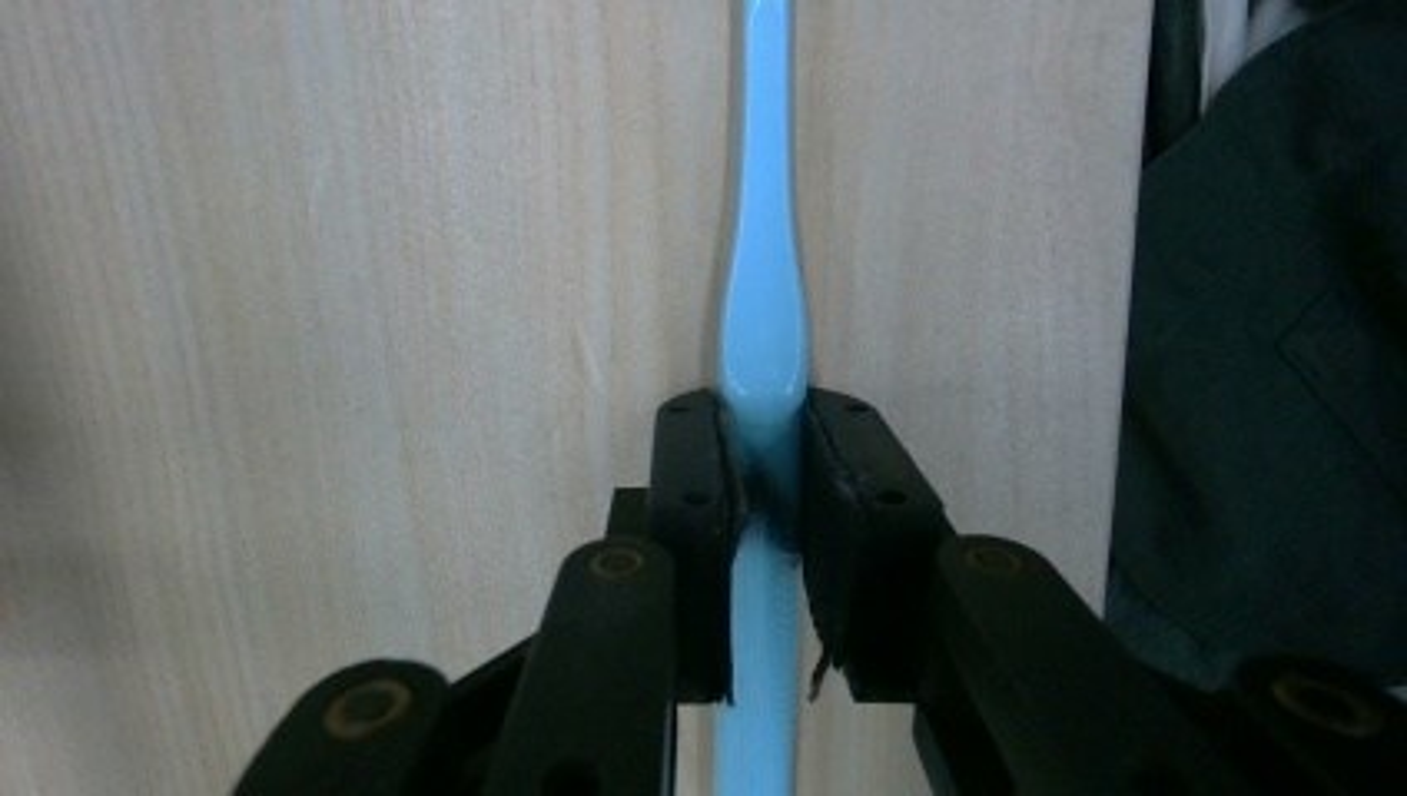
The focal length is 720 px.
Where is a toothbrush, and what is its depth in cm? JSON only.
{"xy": [764, 303], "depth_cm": 10.3}
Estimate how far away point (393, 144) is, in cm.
10.0
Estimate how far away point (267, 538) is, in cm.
11.3
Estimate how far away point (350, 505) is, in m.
0.112
